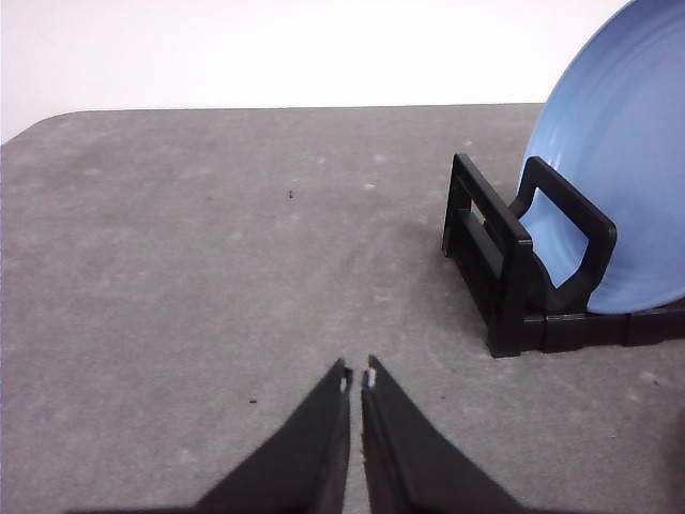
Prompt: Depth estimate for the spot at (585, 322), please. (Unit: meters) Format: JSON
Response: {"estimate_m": 0.283}

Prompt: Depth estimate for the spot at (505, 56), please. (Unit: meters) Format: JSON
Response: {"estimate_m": 0.680}

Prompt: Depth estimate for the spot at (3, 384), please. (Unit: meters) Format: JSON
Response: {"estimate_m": 0.275}

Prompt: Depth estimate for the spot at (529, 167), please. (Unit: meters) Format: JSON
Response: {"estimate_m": 0.344}

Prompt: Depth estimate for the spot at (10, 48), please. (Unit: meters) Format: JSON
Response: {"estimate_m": 0.649}

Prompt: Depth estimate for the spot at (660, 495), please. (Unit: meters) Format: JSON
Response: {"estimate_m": 0.214}

